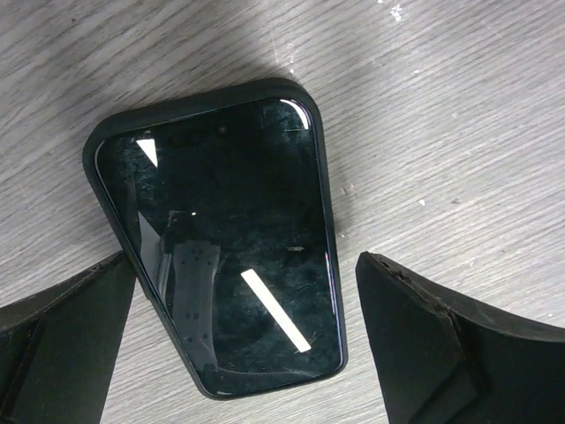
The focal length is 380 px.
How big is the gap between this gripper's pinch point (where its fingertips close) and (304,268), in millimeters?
21

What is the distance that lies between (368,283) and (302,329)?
1.91 inches

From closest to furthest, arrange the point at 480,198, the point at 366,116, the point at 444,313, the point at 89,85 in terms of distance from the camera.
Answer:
the point at 444,313, the point at 89,85, the point at 366,116, the point at 480,198

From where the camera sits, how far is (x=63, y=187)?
0.415ft

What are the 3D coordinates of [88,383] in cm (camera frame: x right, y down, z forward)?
(-5.4, 4.8, 10.2)

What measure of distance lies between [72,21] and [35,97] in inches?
1.02

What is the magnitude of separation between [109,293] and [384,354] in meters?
0.09

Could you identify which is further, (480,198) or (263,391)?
(263,391)

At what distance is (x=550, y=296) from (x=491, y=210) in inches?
3.18

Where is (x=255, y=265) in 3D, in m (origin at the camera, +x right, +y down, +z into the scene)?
(-0.011, 0.021, 0.147)

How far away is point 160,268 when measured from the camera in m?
0.14

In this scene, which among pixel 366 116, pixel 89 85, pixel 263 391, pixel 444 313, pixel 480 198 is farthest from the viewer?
pixel 263 391

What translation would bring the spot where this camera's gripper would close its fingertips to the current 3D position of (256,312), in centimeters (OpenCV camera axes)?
(0.1, 2.4, 1.2)

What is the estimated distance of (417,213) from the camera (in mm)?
161

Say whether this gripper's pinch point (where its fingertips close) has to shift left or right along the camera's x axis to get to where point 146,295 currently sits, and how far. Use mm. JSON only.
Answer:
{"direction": "left", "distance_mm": 40}

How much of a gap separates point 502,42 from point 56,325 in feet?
0.50

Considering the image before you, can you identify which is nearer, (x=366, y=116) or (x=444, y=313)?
(x=444, y=313)

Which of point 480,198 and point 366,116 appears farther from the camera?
point 480,198

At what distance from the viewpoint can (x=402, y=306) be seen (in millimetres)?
108

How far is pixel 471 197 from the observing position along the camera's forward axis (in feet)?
0.53

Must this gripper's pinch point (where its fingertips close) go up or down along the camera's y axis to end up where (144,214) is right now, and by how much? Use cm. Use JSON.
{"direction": "up", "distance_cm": 1.8}

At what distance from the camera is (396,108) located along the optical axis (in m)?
0.13

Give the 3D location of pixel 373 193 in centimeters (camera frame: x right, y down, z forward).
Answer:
(3.5, -0.7, 15.1)

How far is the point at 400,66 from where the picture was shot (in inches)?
4.94

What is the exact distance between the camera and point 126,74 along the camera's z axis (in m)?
0.11

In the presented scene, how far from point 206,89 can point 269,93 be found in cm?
2.2

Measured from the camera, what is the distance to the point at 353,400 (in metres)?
0.23
